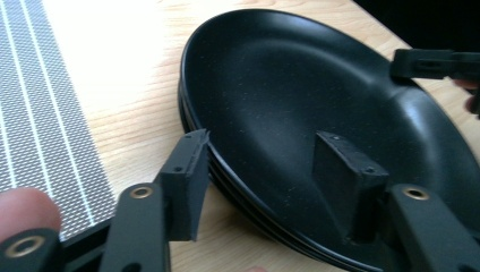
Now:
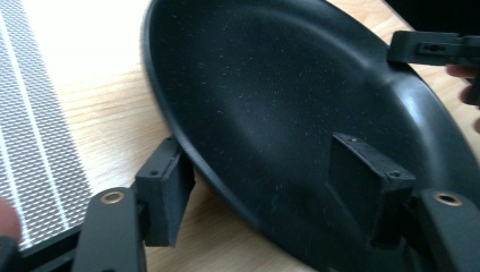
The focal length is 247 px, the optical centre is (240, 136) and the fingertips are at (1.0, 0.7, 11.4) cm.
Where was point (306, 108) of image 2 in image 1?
[314, 123]
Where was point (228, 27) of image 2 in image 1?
[245, 59]
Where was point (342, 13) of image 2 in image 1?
[347, 36]
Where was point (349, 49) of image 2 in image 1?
[353, 68]
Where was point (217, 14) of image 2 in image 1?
[236, 49]
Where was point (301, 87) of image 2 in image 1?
[310, 105]
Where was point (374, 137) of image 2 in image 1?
[378, 145]
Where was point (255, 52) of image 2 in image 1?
[268, 78]
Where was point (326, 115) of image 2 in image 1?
[333, 128]
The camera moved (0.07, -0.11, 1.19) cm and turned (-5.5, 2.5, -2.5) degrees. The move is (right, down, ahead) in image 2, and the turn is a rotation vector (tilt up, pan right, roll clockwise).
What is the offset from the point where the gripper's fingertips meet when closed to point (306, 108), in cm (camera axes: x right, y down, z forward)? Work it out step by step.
In image 1: (314, 123)
Lens distortion: small
Without the rotation = (314, 123) rotated by (5.5, -2.5, 2.5) degrees = (304, 102)
Shift in y = 102 - 108 = -6 px, too small to triangulate
Depth by eye ~ 16.3 cm
Right of the camera = (x - centre x) * depth / focal length = (306 - 240) * 16.3 / 247 = 4.4 cm
Down from the camera = (y - centre y) * depth / focal length = (108 - 136) * 16.3 / 247 = -1.8 cm
Offset = (right, down, depth) - fingertips = (4.4, -1.8, 16.3) - (1.0, 0.7, 11.4) = (3.4, -2.5, 4.9) cm
Between the fingers? no
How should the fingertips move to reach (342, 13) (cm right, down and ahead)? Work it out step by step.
In image 1: (347, 36)
Lens distortion: small
Without the rotation = (347, 36) rotated by (5.5, -2.5, 2.5) degrees = (344, 14)
Shift in x = 344 - 342 = 2 px, too small to triangulate
Depth by eye ~ 20.5 cm
Right of the camera ~ 8.6 cm
Down from the camera ~ -10.3 cm
Offset = (right, down, depth) - fingertips = (8.6, -10.3, 20.5) - (1.0, 0.7, 11.4) = (7.6, -11.0, 9.1) cm
Between the fingers? no
